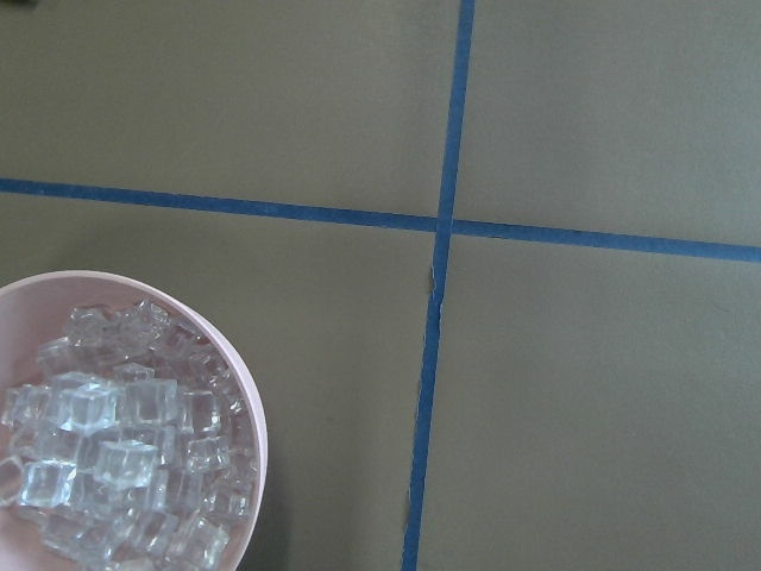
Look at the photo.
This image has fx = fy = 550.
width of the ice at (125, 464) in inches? ~1.3 in.
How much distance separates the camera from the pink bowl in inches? ~12.4 in.
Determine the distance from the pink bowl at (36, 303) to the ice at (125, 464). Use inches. ~4.2 in.
